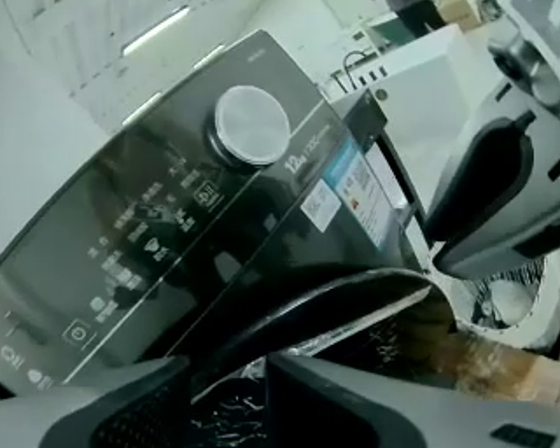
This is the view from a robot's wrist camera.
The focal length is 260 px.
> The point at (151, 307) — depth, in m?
0.172m from the camera.
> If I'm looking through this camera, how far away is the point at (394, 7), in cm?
I'd estimate 233.4cm.
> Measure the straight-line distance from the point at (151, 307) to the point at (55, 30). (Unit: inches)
It comes to 127.8in.
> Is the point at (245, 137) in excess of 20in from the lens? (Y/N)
N
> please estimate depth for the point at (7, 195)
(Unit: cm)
Around 104.5cm.
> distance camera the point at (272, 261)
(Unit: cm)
Its depth is about 22.8cm.
